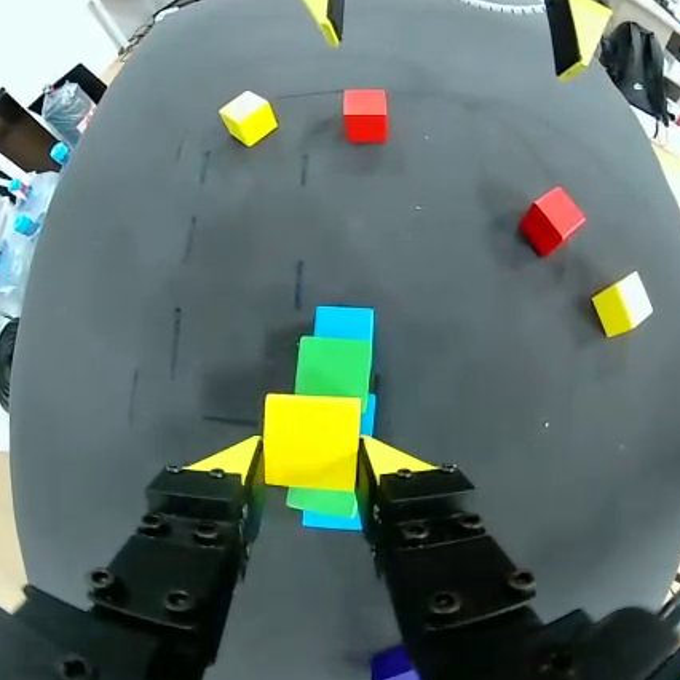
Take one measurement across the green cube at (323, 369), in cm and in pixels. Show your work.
Physical size ≈ 3.0 cm
Opposite edges: (297, 367), (369, 375)
Size in the image = √((369 - 297)² + (375 - 367)²) = 72 px
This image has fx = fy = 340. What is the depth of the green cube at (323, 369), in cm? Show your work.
Distance = focal length × physical size / size in the image = 340 × 3.0 / 72 = 14.2 cm
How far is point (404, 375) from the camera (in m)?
0.185
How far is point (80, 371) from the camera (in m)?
0.224
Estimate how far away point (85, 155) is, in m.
0.296
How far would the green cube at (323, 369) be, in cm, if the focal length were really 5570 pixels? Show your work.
Distance = focal length × physical size / size in the image = 5570 × 3.0 / 72 = 232.1 cm
